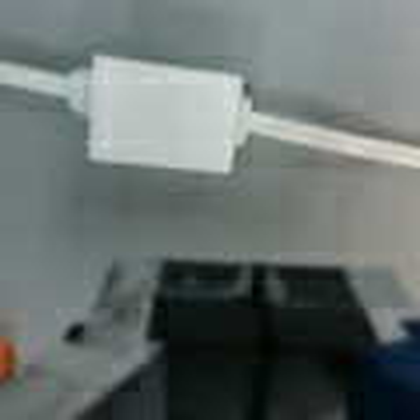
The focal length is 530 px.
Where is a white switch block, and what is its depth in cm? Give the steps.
Position in the image: (155, 117)
Opposite edges: (93, 108), (239, 121)
Span in pixels = √((239 - 93)² + (121 - 108)²) = 147 px
Actual span ≈ 4.3 cm
Distance from the camera = focal length · actual span / span in pixels = 530 · 4.3 / 147 = 15.5 cm
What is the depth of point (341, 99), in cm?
17.9
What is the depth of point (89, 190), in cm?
19.6
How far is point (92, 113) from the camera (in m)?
0.158
